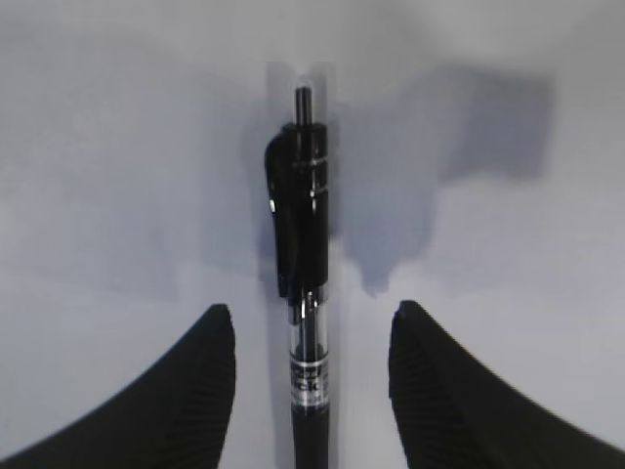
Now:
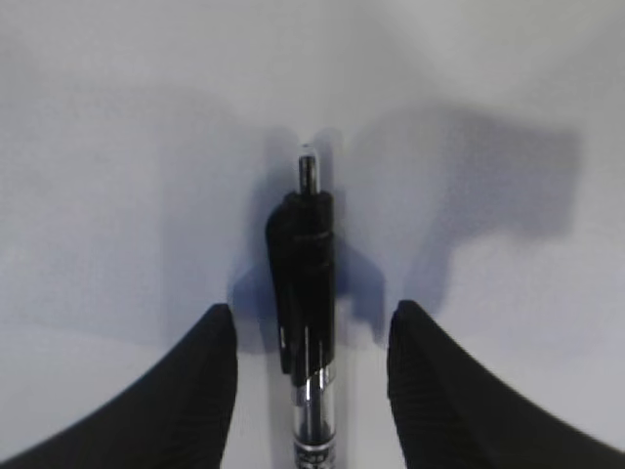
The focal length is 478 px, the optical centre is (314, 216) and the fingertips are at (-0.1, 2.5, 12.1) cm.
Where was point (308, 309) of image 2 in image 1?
[303, 232]
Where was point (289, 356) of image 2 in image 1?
[286, 281]
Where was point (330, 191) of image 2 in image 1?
[324, 121]
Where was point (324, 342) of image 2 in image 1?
[318, 264]
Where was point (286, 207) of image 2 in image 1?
[284, 136]
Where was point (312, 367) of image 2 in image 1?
[307, 288]
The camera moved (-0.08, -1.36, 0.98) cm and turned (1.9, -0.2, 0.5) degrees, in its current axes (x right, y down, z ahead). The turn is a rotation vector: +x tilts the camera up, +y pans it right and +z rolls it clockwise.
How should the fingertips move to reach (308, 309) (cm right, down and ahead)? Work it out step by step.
Match in image 1: (303, 232)
Lens distortion: small
Corrected for the turn = (303, 232) rotated by (-1.9, 0.2, -0.5) degrees = (305, 248)
Disparity in y = 248 - 309 = -61 px
Pixels from centre = 248 - 216 = 32 px
Depth = (focal length · move down - pixels from centre · move ahead) / disparity = (478 · (-1.36) - 32 · 0.98) / (-61) = (-650.08 - 31.36) / (-61) = -681.44 / (-61) = 11.2 cm
Right of the camera = (x - centre x) · depth / focal length = (308 - 314) · 11.2 / 478 = -0.1 cm
Down from the camera = (y - centre y) · depth / focal length = (309 - 216) · 11.2 / 478 = 2.2 cm
From the fingertips = (right, down, depth) - fingertips = (-0.1, 2.2, 11.2) - (-0.1, 2.5, 12.1) = (0.0, -0.3, -0.9) cm
If I closed now, would that point be between the fingertips? yes
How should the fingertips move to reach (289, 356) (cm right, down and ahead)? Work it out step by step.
Match in image 1: (286, 281)
Lens distortion: small
Corrected for the turn = (286, 281) rotated by (-1.9, 0.2, -0.5) degrees = (288, 297)
Disparity in y = 297 - 356 = -59 px
Pixels from centre = 297 - 216 = 81 px
Depth = (focal length · move down - pixels from centre · move ahead) / disparity = (478 · (-1.36) - 81 · 0.98) / (-59) = (-650.08 - 79.38) / (-59) = -729.46 / (-59) = 12.4 cm
Right of the camera = (x - centre x) · depth / focal length = (289 - 314) · 12.4 / 478 = -0.6 cm
Down from the camera = (y - centre y) · depth / focal length = (356 - 216) · 12.4 / 478 = 3.6 cm
From the fingertips = (right, down, depth) - fingertips = (-0.6, 3.6, 12.4) - (-0.1, 2.5, 12.1) = (-0.5, 1.1, 0.3) cm
If I closed now, would that point be between the fingertips? maybe
